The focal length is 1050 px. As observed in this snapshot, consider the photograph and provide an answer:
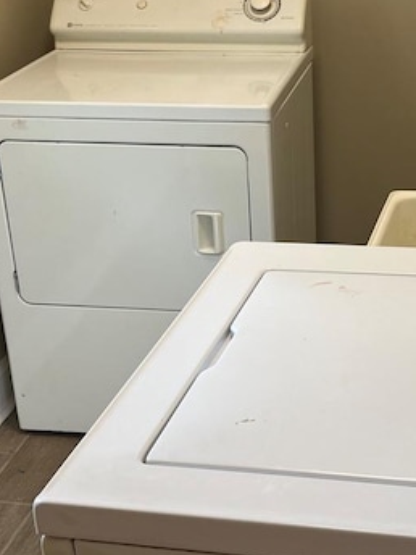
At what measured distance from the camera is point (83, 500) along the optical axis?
3.33 ft

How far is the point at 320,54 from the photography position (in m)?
3.04

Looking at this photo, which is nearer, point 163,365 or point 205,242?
point 163,365

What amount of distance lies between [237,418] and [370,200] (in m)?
2.17

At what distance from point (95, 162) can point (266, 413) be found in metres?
1.44

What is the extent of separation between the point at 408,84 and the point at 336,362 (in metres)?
1.99

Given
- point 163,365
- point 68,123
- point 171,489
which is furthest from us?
point 68,123

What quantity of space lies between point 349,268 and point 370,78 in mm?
1745

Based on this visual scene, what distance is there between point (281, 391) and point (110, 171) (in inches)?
54.9

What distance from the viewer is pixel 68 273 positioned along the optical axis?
257cm

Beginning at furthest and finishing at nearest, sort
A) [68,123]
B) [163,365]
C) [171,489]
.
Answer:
[68,123], [163,365], [171,489]

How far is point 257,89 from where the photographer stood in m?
2.47

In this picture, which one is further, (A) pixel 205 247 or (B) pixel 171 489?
(A) pixel 205 247

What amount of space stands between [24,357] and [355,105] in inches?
47.0

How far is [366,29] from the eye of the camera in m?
2.97

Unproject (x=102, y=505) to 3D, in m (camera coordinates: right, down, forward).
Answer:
(-0.10, 0.22, 1.01)

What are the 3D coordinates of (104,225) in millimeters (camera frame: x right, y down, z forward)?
(-239, -122, 2494)

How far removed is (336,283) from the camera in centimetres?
136

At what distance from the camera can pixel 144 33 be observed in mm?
2868

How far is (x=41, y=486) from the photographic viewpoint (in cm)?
252

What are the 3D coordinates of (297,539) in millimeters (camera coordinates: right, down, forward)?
(81, 238, 950)

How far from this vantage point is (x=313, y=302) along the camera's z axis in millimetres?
1316
